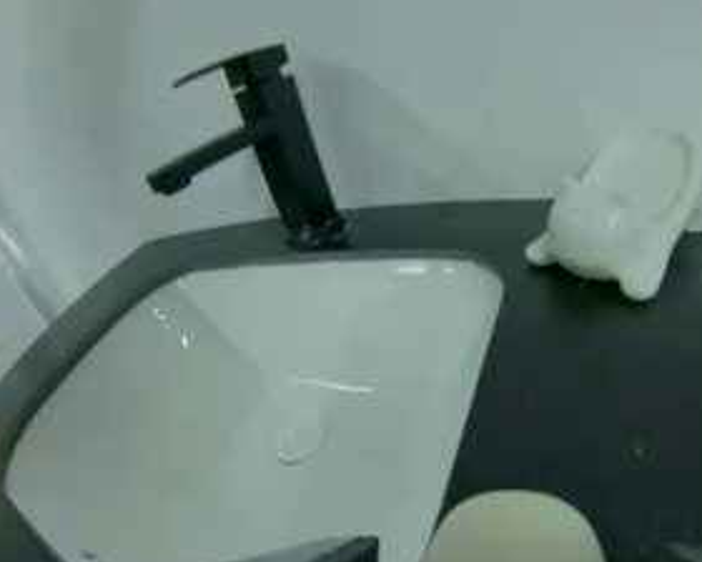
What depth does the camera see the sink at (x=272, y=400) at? It's roughly 0.409 m from the lens.
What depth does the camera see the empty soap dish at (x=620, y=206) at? It's roughly 0.174 m from the lens.
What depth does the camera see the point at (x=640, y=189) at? It's roughly 0.189 m from the lens.
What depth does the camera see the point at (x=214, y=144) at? It's roughly 0.313 m from the lens.
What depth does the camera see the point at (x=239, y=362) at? It's roughly 0.441 m from the lens.
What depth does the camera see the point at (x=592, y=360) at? It's roughly 0.153 m from the lens.
